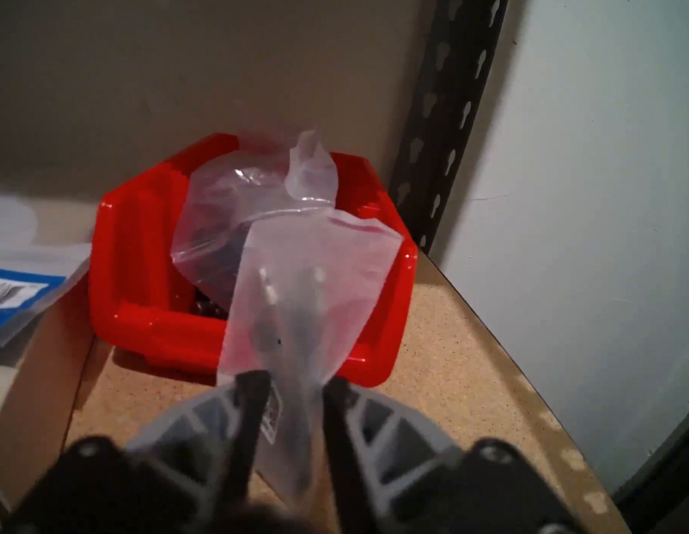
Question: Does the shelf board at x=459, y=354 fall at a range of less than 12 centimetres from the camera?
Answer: no

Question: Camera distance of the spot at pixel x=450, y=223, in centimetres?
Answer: Depth: 38.1 centimetres.

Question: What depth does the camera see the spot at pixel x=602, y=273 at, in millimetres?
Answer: 460 millimetres from the camera.

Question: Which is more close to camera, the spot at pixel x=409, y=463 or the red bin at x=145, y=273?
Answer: The spot at pixel x=409, y=463 sits closer.

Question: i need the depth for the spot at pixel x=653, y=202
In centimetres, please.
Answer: 42.3 centimetres or so.

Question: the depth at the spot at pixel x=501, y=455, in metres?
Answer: About 0.078 metres.

